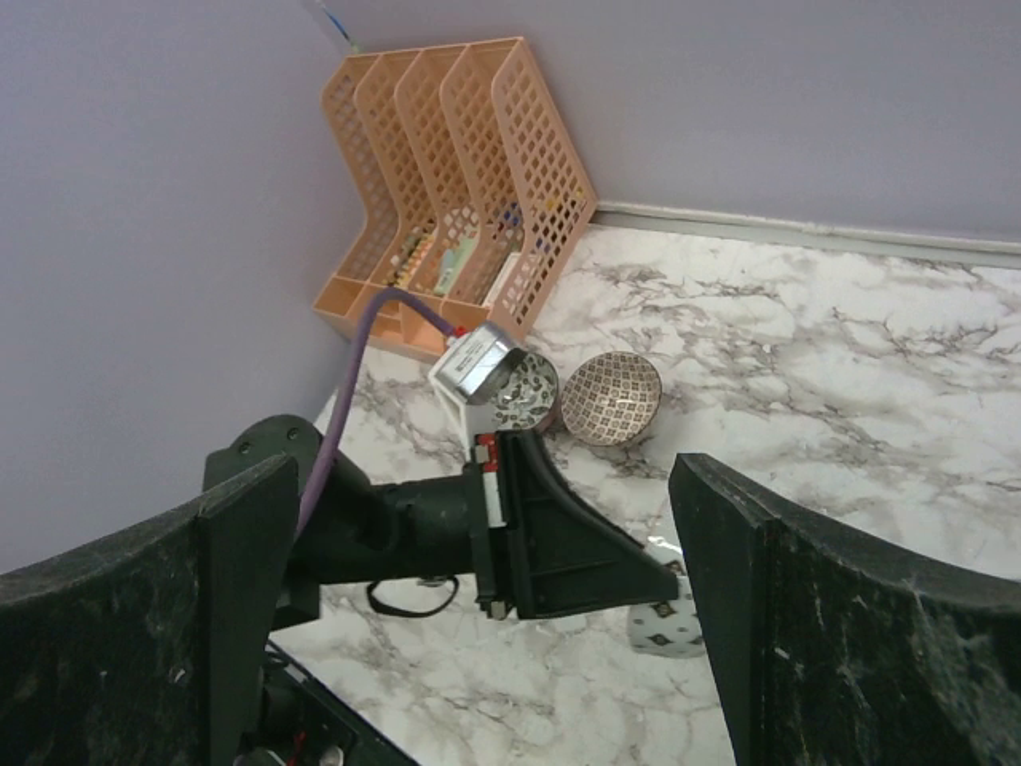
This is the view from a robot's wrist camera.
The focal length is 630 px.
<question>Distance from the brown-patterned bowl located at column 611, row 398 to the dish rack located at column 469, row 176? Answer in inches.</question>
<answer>Just about 13.5 inches.</answer>
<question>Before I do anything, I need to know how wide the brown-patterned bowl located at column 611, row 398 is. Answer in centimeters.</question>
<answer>I'd estimate 10.9 centimeters.</answer>
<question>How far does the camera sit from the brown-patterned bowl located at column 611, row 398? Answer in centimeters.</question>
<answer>Depth: 72.8 centimeters.</answer>
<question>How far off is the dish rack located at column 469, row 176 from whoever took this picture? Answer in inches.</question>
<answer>32.0 inches.</answer>
